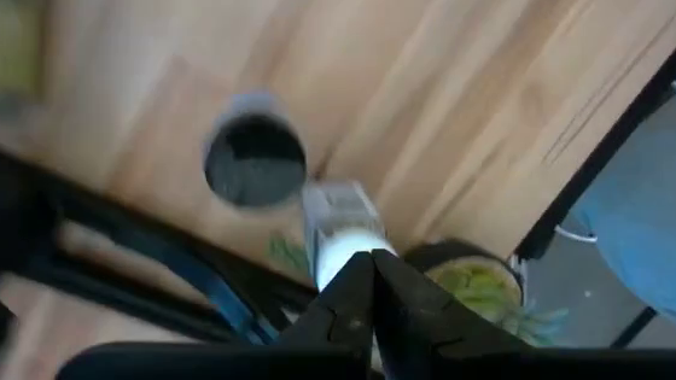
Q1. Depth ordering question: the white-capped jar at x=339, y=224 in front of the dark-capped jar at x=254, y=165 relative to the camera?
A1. nope

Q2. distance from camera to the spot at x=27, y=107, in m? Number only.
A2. 0.245

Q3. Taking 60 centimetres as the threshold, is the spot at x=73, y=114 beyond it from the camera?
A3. nope

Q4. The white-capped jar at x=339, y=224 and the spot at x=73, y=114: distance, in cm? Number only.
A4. 19.0

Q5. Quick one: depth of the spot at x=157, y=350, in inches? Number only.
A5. 1.4

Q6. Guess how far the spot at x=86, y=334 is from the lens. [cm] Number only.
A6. 30.6

